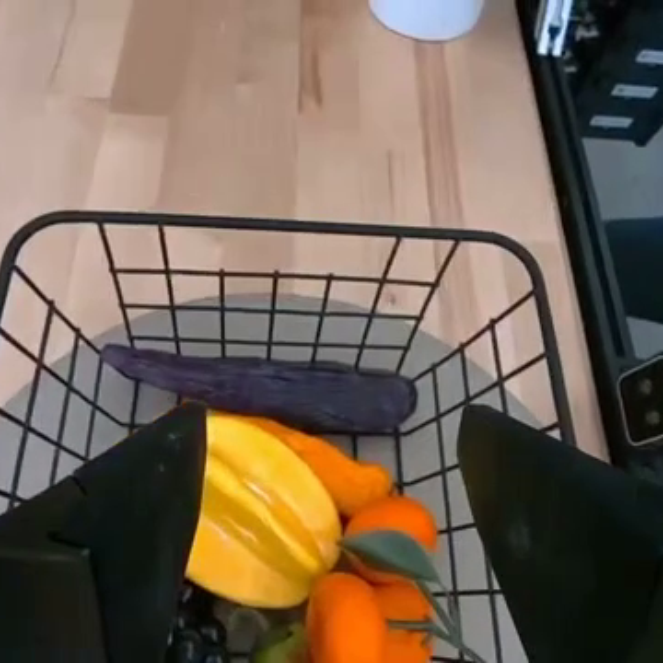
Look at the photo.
Robot, how far forward along the approach axis is the yellow fruit located at (255,507) from your fingertips, in cm? Format: JSON
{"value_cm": 14.7}
what's the in-plane offset to the yellow fruit located at (255,507) from the tool tip's line
Give it in cm. Format: JSON Count right and down as positive.
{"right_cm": -2.1, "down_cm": 12.1}
Does the end effector need a leftward or rightward shift to align with the purple eggplant located at (262,391)? Format: JSON
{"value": "left"}
How much farther forward along the approach axis is the purple eggplant located at (262,391) than the fingertips, in cm? Format: JSON
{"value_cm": 20.8}
